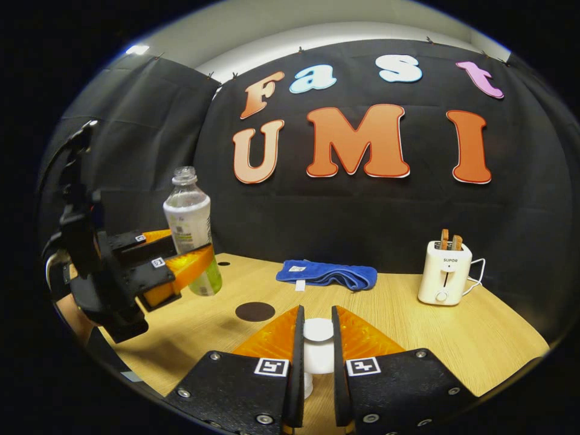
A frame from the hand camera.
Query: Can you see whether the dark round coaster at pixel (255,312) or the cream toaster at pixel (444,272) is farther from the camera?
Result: The dark round coaster.
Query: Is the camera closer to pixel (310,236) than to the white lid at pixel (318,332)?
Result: No.
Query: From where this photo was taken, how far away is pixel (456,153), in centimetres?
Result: Around 39.0 centimetres.
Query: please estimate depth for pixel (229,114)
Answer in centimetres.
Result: Around 89.3 centimetres.
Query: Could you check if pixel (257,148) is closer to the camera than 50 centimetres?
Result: No.
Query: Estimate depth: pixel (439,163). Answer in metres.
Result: Around 0.428 metres.
